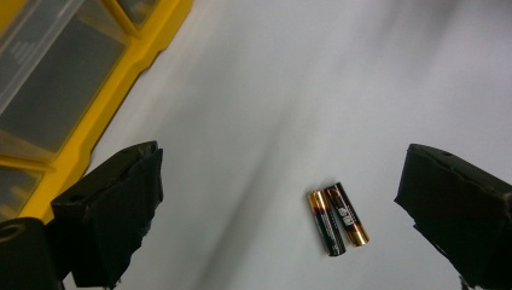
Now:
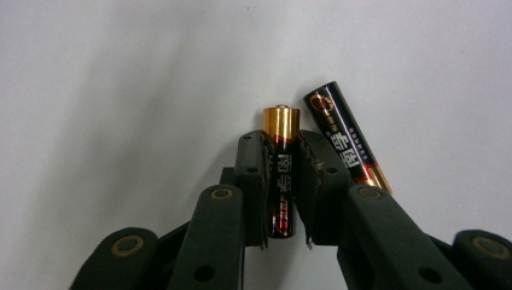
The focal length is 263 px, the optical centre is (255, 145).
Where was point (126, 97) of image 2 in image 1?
[234, 183]
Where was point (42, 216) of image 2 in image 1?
[182, 245]
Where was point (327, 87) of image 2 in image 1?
[336, 185]
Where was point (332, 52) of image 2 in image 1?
[338, 166]
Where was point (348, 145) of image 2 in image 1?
[346, 214]
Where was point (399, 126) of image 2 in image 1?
[372, 205]
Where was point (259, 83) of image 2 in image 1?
[301, 180]
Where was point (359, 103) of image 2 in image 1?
[351, 192]
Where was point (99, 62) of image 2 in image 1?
[222, 164]
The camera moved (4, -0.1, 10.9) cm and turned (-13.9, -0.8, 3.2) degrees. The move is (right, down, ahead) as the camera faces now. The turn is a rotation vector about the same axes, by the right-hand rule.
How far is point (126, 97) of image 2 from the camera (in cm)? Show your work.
Match in image 1: (234, 183)
Lens distortion: small
With the camera's turn undone = (234, 183) rotated by (13.9, 0.8, -3.2) degrees = (238, 120)
Disparity in x = 238 - 126 = 112 px
Pixels from centre = 238 - 255 = -17 px
Depth = (focal length * move right - pixels from centre * move ahead) / disparity = (263 * 4 - (-17) * 10.9) / 112 = (1052 - (-185.3)) / 112 = 1237.3 / 112 = 11.0 cm
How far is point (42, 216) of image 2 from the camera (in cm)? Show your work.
Match in image 1: (182, 245)
Lens distortion: small
With the camera's turn undone = (182, 245) rotated by (13.9, 0.8, -3.2) degrees = (194, 180)
Disparity in x = 194 - 42 = 152 px
Pixels from centre = 194 - 255 = -61 px
Depth = (focal length * move right - pixels from centre * move ahead) / disparity = (263 * 4 - (-61) * 10.9) / 152 = (1052 - (-664.9)) / 152 = 1716.9 / 152 = 11.3 cm
